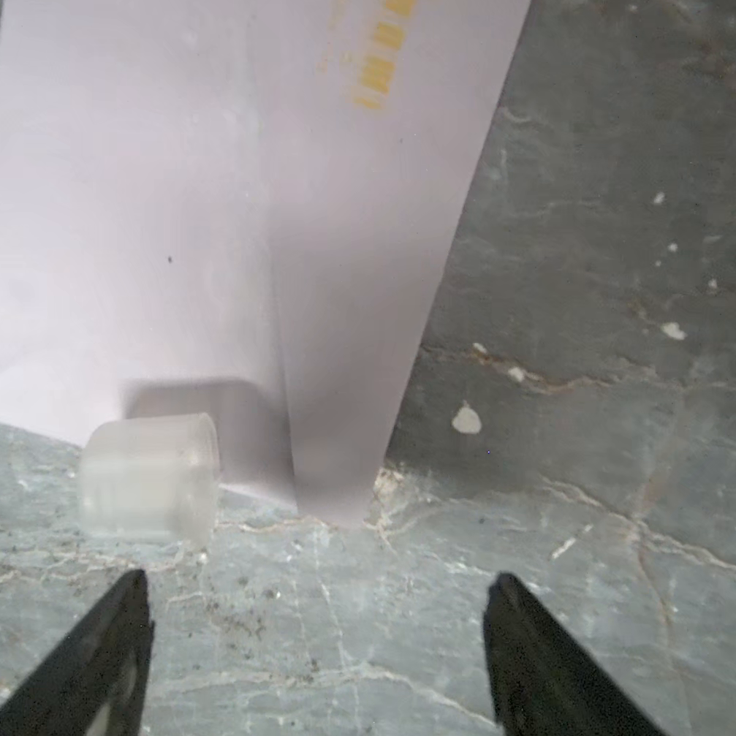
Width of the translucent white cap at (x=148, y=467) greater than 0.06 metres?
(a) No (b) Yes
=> a
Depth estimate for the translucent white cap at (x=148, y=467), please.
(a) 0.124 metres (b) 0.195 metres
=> a
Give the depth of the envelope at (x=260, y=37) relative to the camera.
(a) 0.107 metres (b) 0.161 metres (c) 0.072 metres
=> a
